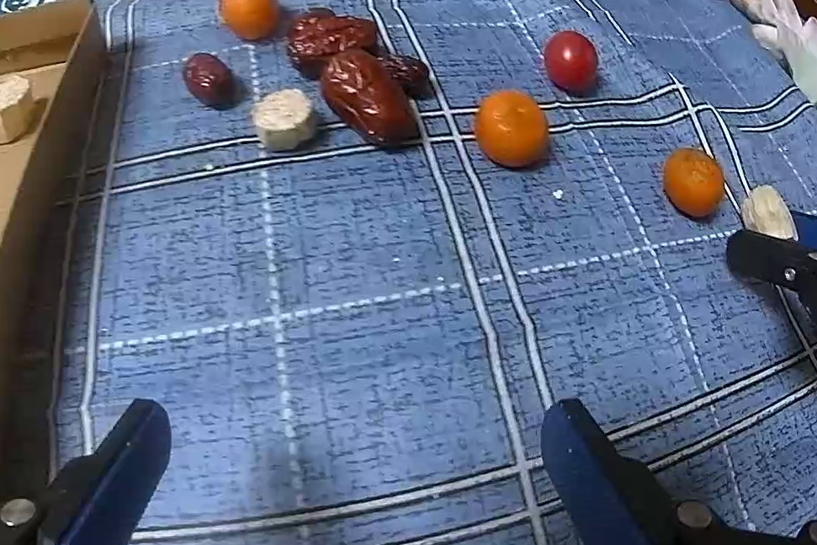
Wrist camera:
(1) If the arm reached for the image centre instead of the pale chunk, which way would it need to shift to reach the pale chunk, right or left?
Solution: left
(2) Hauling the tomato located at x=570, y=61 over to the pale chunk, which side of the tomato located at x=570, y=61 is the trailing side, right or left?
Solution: right
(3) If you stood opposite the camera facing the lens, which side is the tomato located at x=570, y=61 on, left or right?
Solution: left
